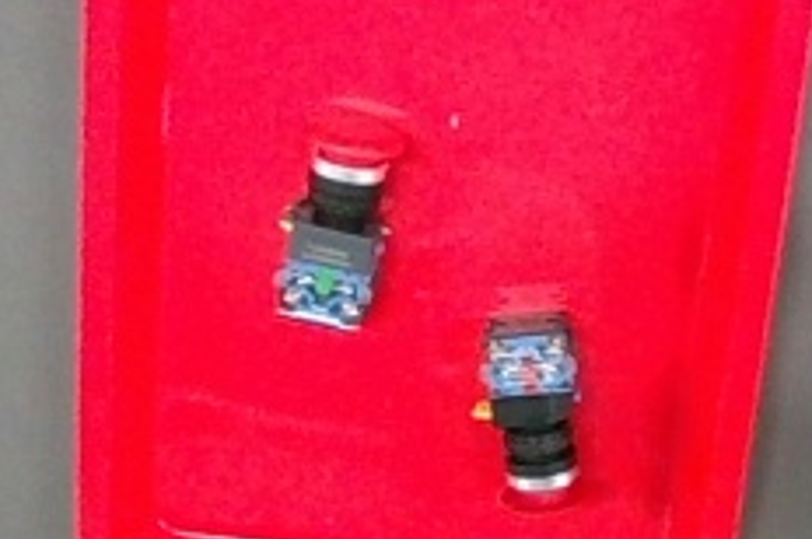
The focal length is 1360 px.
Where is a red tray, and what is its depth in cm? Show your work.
Pixel: (561, 5)
Endpoints: (84, 192), (774, 261)
Size in the image = √((774 − 84)² + (261 − 192)²) = 693 px
True size ≈ 26.4 cm
Distance from the camera = focal length × true size / size in the image = 1360 × 26.4 / 693 = 51.8 cm
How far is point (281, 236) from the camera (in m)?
0.539
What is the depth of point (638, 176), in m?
0.527
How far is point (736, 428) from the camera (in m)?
0.529
